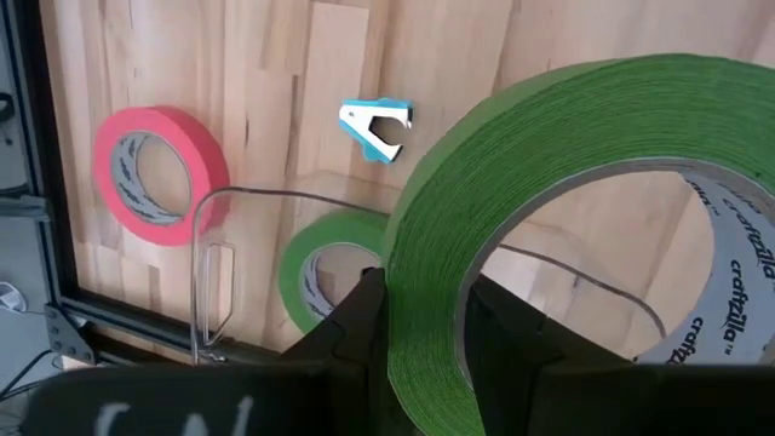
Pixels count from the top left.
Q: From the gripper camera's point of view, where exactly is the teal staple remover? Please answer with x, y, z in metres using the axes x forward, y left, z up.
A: (0.277, 0.022, 0.078)
